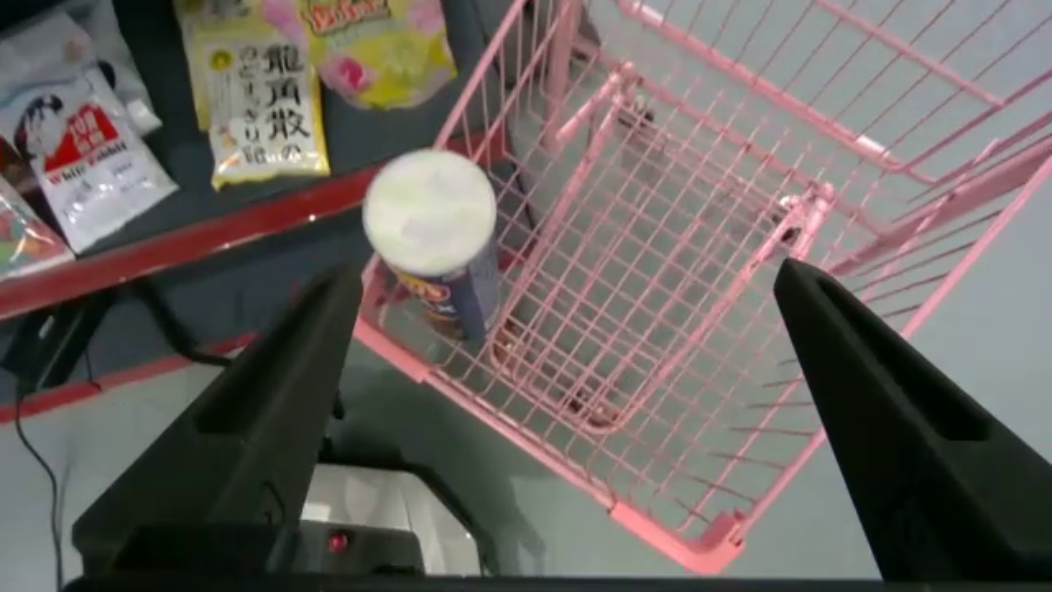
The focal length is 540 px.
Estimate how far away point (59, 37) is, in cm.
58.0
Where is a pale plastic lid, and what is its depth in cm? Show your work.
Location: (429, 211)
Edge pixels: (364, 212), (495, 212)
Span in the image = 495 - 364 = 131 px
Physical span ≈ 6.5 cm
Distance = focal length × physical span / span in the image = 540 × 6.5 / 131 = 26.8 cm
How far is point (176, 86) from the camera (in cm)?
62.5
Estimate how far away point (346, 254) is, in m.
1.014
